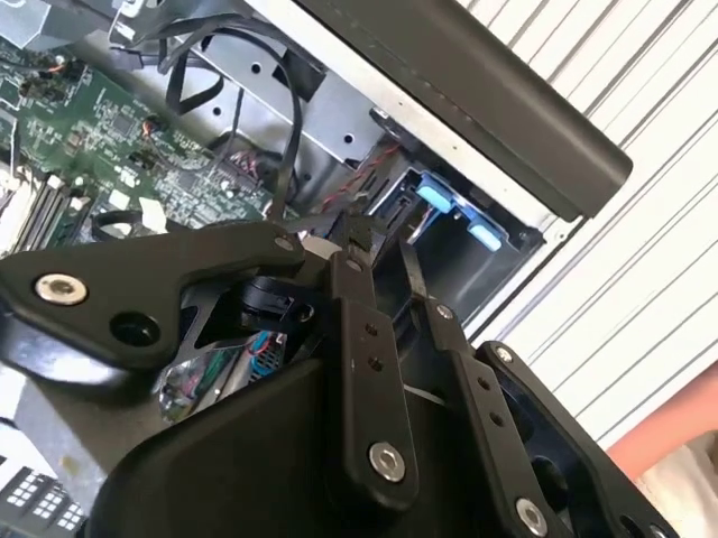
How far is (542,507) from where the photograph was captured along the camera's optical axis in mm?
69

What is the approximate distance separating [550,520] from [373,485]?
0.098 feet

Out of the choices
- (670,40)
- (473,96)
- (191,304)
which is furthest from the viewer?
(670,40)

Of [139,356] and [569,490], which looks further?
[569,490]

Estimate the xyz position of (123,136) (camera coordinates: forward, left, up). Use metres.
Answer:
(0.323, 0.172, 0.097)

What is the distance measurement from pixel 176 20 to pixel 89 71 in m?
0.145

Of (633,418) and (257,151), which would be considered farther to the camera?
(633,418)

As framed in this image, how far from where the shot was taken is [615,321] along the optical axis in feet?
1.300

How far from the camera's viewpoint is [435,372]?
102 millimetres

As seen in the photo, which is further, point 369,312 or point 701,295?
point 701,295

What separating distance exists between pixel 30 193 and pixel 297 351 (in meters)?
0.331

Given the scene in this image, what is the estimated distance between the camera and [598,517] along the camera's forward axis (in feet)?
0.258

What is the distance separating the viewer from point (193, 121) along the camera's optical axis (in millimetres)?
330

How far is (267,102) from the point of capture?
240 millimetres

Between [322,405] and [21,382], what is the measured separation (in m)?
0.045

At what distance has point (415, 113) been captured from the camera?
17.5cm

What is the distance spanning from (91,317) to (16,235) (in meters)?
0.361

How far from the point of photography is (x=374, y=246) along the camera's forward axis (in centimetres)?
14.9

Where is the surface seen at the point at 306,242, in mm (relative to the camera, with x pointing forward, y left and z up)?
(126, 15, 7)

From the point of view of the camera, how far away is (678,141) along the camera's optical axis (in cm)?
34.2

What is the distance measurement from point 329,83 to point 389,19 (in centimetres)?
7.8

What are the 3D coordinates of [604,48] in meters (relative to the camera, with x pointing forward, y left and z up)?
(0.320, -0.179, 0.160)

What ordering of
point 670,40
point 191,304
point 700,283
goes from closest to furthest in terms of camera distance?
1. point 191,304
2. point 670,40
3. point 700,283
